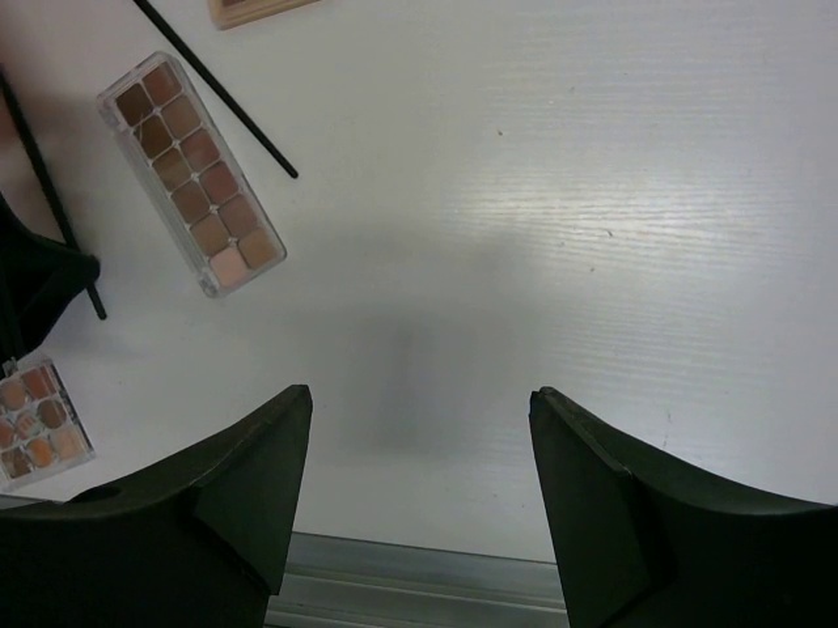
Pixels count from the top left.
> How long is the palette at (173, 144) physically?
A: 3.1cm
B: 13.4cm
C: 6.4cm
B: 13.4cm
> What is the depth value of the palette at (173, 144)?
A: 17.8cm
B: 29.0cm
B: 29.0cm
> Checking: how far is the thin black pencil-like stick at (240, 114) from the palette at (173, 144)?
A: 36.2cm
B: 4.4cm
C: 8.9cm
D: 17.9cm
B: 4.4cm
